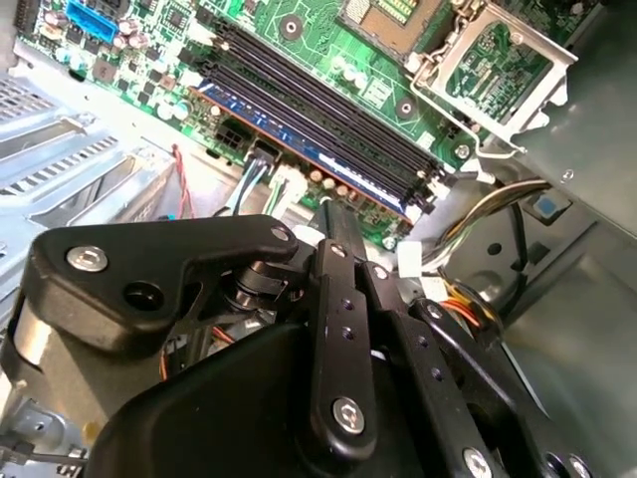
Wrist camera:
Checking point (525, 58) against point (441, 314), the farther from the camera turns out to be point (525, 58).
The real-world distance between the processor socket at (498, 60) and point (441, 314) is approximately 16.0 cm.
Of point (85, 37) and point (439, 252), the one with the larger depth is point (439, 252).
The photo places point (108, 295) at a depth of 6.4 cm.
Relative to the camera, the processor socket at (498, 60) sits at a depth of 21.0 cm.
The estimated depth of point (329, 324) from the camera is 8.4 cm.
